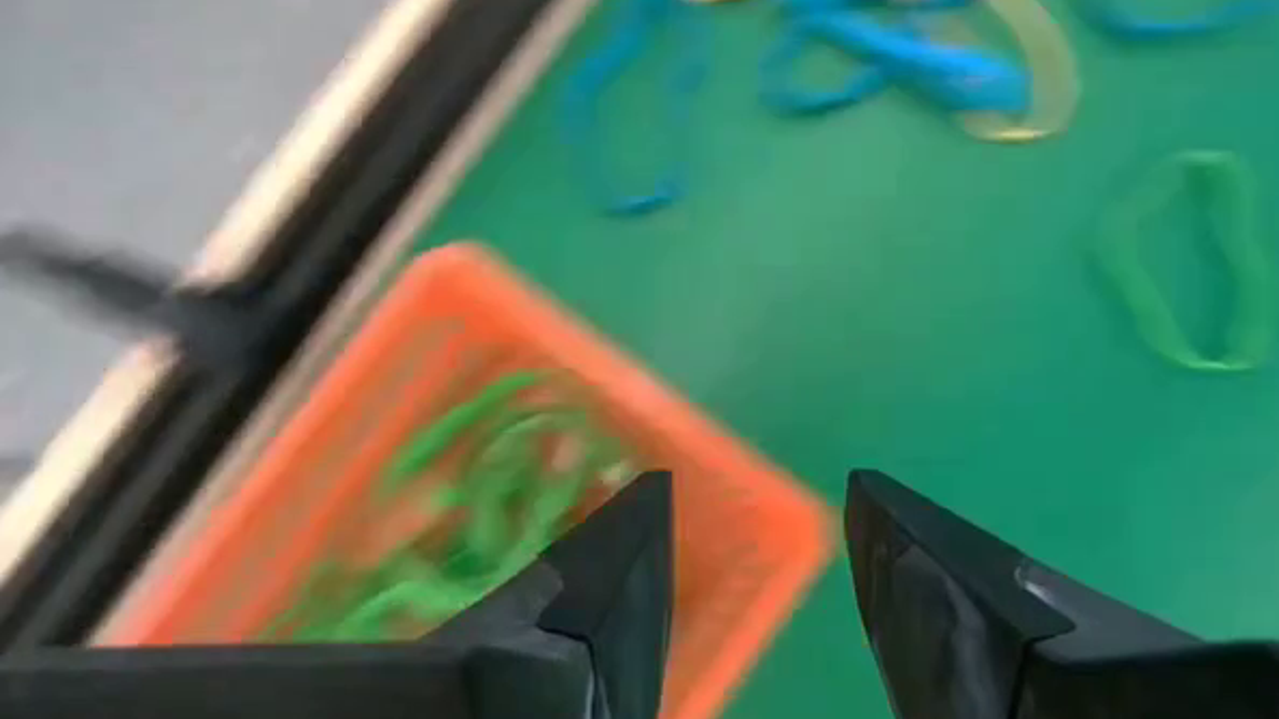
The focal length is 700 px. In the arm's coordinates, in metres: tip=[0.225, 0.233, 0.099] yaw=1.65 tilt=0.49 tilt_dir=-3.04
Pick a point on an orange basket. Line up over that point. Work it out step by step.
Orange basket: at (274, 537)
Going straight down, the gripper lands at: (745, 499)
Gap right in the picture ≈ -0.116 m
Gap up in the picture ≈ -0.010 m
Picture right, in the arm's axes = (cos(yaw), sin(yaw)) = (cos(1.65), sin(1.65)) = (-0.079, 0.997)
Picture up, in the arm's axes = (-sin(yaw), cos(yaw)) = (-0.997, -0.079)
Move = gap right * picture right + gap up * picture up = -0.116 * (-0.079, 0.997) + (-0.010) * (-0.997, -0.079) = (0.019, -0.115) m
Goal = tip + move = (0.225, 0.233) + (0.019, -0.115) = (0.244, 0.118) m
Distance to move = sqrt(0.019^2 + (-0.115)^2) = 0.117 m
Lined up to begin with (within 0.02 m)? 0.117 >= 0.02, so no
